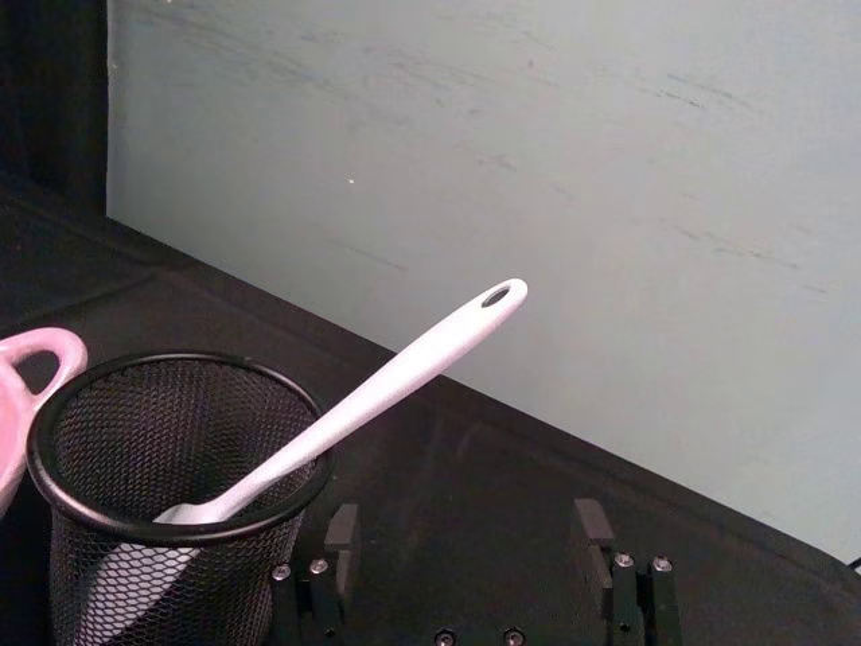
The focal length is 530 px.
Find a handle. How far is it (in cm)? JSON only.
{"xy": [467, 326], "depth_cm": 17.2}
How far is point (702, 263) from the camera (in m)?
0.632
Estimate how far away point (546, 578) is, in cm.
29.8
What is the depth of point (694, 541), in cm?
35.7
